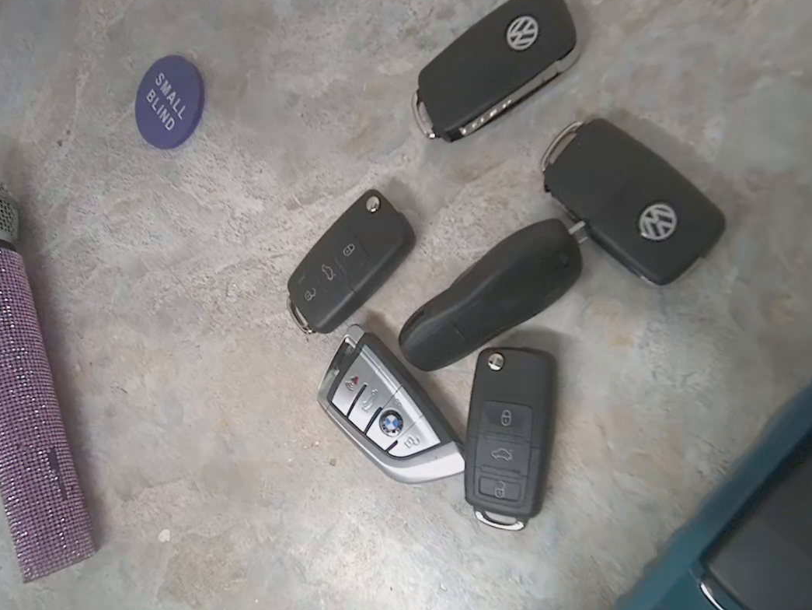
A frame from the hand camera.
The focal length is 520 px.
[request] If the two objects were slid sideways until they lined up along the camera's line of sight, which would be blocked from view, the smooth black car key located at (527, 271) or the purple round disc?
[reply] The purple round disc.
[request] To switch this shot from landscape to portrait, suppose you rotate it a quarter turn to the left, counterclockwise. Would the smooth black car key located at (527, 271) then sit below or above the purple round disc?
[reply] Above.
[request] Tap the purple round disc on its left side, camera view. Does the purple round disc end up farther or closer, relative to the black flip key located at (511, 407)?
[reply] Closer.
[request] If this photo were turned upside down, which would then appear lower in it: the black flip key located at (511, 407) or the purple round disc?
[reply] The purple round disc.
